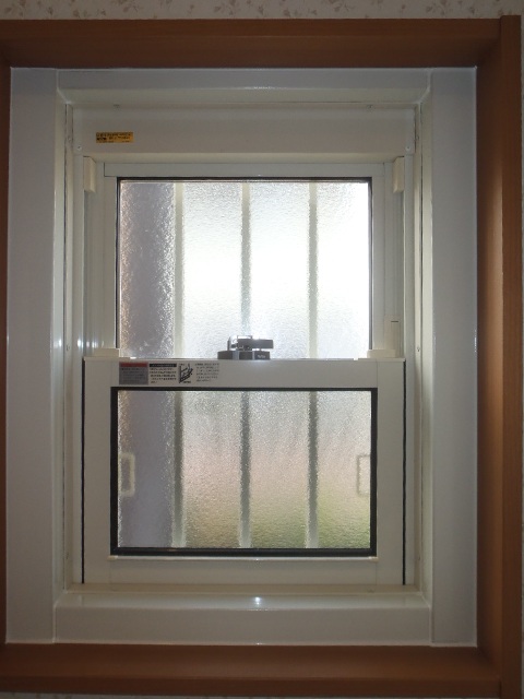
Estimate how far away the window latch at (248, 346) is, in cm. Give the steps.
Edges: (218, 352), (270, 352)
Real span: about 9.0 cm
Span in pixels = 270 - 218 = 52 px
Focal length: about 570 px
Distance from the camera = focal length * real span / span in pixels = 570 * 9.0 / 52 = 98.7 cm
